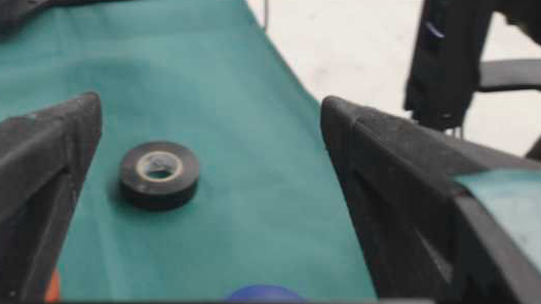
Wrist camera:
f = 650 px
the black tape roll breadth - 64 mm
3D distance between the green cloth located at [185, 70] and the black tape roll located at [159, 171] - 167 mm
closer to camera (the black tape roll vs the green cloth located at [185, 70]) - The black tape roll
